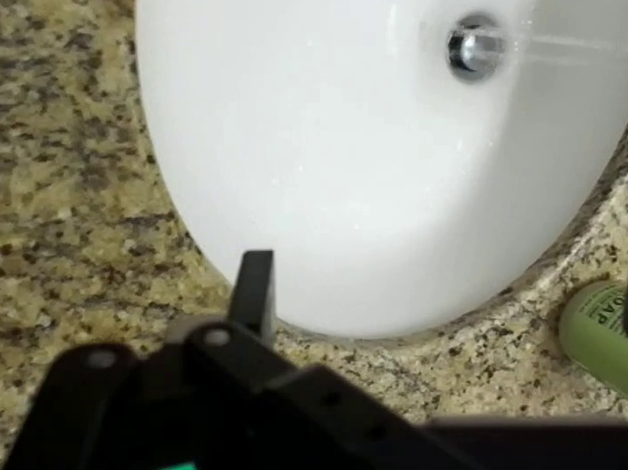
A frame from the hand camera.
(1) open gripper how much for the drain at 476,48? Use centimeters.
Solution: 5.6 cm.
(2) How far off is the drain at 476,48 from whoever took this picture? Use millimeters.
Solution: 557 mm.
